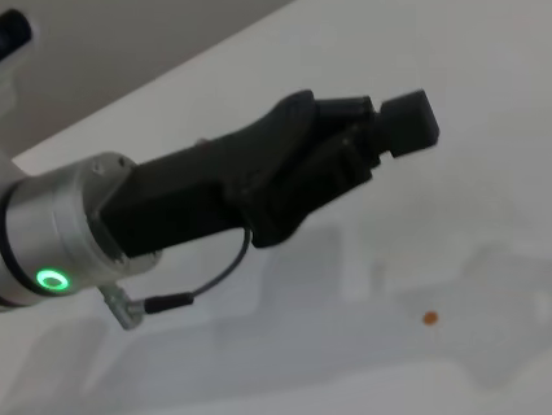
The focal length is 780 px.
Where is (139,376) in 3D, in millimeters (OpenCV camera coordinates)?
(-91, 113, 530)

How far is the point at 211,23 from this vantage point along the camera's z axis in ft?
3.517

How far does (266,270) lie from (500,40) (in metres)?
0.262

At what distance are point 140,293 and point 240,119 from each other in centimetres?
18.5

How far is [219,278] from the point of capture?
558 mm

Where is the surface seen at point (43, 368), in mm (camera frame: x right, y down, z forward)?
(-166, 116, 576)

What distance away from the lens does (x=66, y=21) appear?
101.6cm

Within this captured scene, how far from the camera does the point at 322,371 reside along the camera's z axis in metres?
0.468

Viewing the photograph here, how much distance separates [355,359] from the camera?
464 mm

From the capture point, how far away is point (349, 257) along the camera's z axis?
52.3 centimetres

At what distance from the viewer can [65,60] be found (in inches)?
40.88

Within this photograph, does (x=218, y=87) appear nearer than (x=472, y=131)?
No

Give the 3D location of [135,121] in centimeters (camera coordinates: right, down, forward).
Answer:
(-13.3, -8.2, 76.4)

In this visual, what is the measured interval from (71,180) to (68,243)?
2.7 centimetres

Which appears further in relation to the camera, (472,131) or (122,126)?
(122,126)

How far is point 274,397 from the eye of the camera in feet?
1.544

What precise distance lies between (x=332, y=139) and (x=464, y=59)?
0.359 m

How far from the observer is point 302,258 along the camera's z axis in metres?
0.541

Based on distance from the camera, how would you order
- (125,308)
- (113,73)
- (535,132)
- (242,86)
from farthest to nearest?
(113,73), (242,86), (535,132), (125,308)

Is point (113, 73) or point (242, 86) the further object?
point (113, 73)

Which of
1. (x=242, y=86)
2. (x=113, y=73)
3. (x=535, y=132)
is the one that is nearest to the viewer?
(x=535, y=132)

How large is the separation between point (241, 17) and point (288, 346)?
26.72 inches

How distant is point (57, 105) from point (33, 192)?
74.3 centimetres
